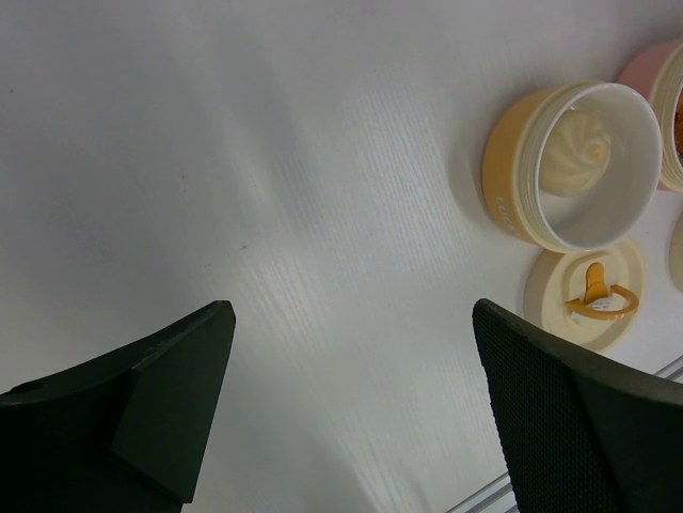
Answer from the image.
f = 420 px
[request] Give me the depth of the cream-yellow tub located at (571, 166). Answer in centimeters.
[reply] 27.7
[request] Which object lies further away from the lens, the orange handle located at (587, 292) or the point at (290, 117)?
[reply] orange handle located at (587, 292)
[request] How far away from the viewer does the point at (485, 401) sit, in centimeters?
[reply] 35.7
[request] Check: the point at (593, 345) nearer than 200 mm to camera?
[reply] no
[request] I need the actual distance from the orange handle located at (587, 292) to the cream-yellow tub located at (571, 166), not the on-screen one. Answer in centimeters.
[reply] 12.2
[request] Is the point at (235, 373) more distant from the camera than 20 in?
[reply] no
